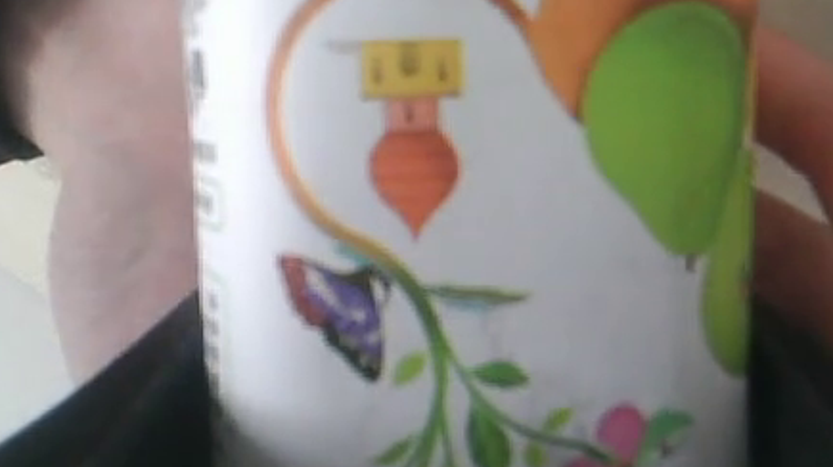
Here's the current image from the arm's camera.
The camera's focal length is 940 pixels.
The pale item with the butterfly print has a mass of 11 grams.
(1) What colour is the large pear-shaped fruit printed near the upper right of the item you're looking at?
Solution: Bright green
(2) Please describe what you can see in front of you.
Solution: A pale item printed with a colourful illustration fills most of the view. The artwork shows a curling vine with leaves, a butterfly, fruit and a hanging ornament-like shape. Blurry skin-toned areas and dark patches are visible on either side of it.
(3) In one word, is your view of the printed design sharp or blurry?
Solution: Blurry
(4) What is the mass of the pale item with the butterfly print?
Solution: 11 grams
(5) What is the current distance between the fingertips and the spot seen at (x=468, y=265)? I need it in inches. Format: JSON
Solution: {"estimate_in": 1.9}
